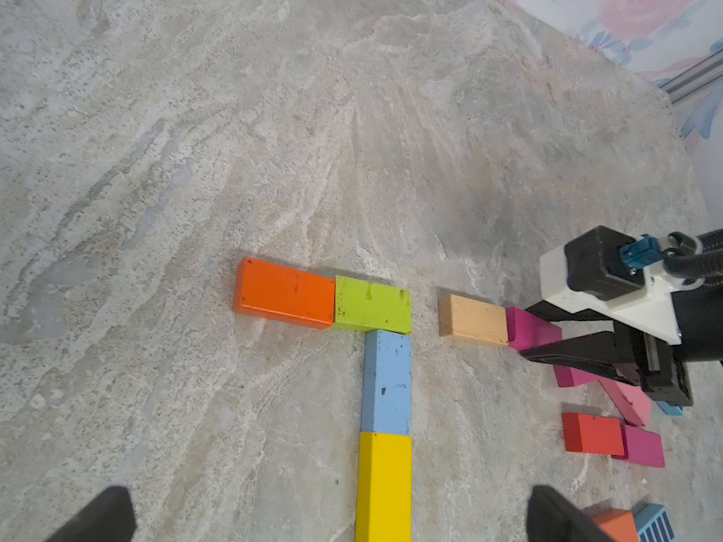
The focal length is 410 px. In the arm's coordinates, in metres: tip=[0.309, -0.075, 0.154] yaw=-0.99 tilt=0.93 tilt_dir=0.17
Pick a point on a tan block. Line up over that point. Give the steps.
Tan block: pixel (472, 320)
Where the gripper would land: (202, 463)
Gap right in the image ≈ 0.190 m
Gap up in the image ≈ 0.087 m
Image right, in the arm's axes = (cos(yaw), sin(yaw)) = (cos(-0.99), sin(-0.99)) = (0.549, -0.836)
Image up, in the arm's axes = (-sin(yaw), cos(yaw)) = (0.836, 0.549)
Move = gap right × image right + gap up × image up = 0.190 × (0.549, -0.836) + 0.087 × (0.836, 0.549) = (0.177, -0.111) m
Goal = tip + move = (0.309, -0.075) + (0.177, -0.111) = (0.486, -0.186) m
Length of the move = √(0.177² + (-0.111)²) = 0.209 m
Lined up already (within 0.02 m)? 0.209 ≥ 0.02, so no
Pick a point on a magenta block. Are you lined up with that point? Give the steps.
Magenta block: pixel (522, 326)
Where the gripper would land: (202, 463)
Gap right in the image ≈ 0.244 m
Gap up in the image ≈ 0.087 m
Image right, in the arm's axes = (cos(yaw), sin(yaw)) = (cos(-0.99), sin(-0.99)) = (0.549, -0.836)
Image up, in the arm's axes = (-sin(yaw), cos(yaw)) = (0.836, 0.549)
Move = gap right × image right + gap up × image up = 0.244 × (0.549, -0.836) + 0.087 × (0.836, 0.549) = (0.207, -0.156) m
Goal = tip + move = (0.309, -0.075) + (0.207, -0.156) = (0.516, -0.231) m
Length of the move = √(0.207² + (-0.156)²) = 0.259 m
Lined up (within 0.02 m)? 0.259 ≥ 0.02, so no
